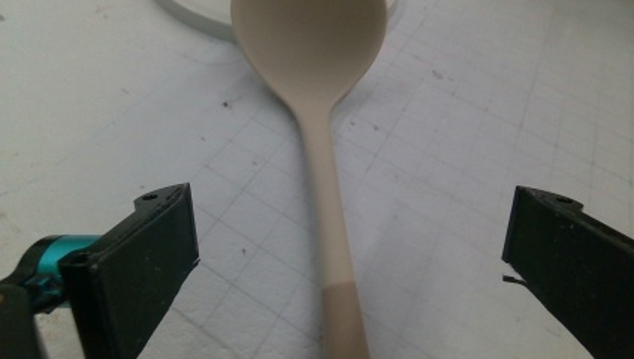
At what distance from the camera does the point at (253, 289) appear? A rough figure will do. 14 centimetres.
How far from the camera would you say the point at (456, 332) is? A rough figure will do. 14 centimetres.
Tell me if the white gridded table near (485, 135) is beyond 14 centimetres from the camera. Yes.
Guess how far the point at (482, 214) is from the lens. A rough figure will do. 17 centimetres.
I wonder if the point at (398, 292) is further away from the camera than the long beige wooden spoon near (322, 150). No.
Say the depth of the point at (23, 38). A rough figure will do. 20 centimetres.
